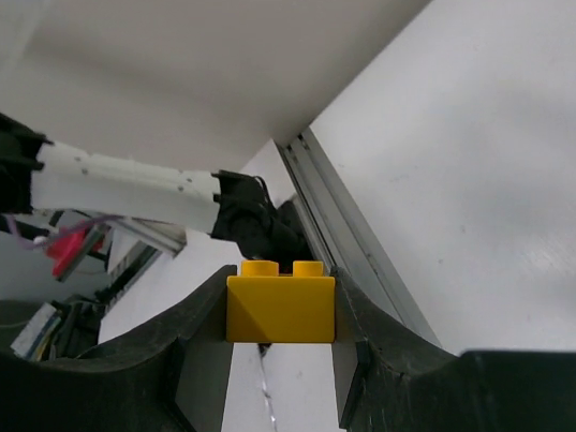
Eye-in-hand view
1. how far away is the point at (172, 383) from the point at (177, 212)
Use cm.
Estimated: 42.7 centimetres.
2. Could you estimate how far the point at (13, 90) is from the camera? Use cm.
It's about 66.7 centimetres away.
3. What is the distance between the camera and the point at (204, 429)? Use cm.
Looks like 9.6 centimetres.
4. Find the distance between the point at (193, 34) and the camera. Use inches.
Its depth is about 26.7 inches.
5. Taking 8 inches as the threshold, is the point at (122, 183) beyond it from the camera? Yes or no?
yes
